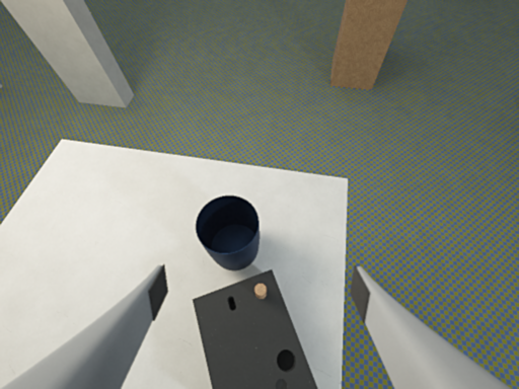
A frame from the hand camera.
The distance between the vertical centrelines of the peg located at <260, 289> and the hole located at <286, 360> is 0.11 meters.
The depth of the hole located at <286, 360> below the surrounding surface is 0.03 meters.
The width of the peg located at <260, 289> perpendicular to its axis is 0.02 meters.
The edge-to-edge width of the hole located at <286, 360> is 0.03 meters.
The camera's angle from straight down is 30 deg.
